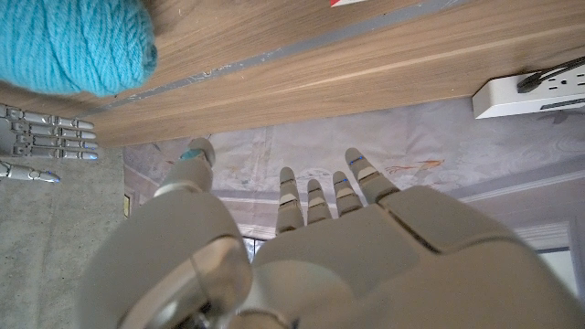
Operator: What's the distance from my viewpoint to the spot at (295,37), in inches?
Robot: About 10.3 inches from the camera.
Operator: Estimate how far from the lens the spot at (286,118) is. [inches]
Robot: The depth is 21.3 inches.
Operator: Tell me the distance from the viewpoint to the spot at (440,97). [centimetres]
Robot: It's about 42.1 centimetres away.
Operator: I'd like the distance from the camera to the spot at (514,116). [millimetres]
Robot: Close to 388 millimetres.
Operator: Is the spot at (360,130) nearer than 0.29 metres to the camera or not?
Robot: no
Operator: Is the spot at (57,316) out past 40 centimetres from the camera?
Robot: yes
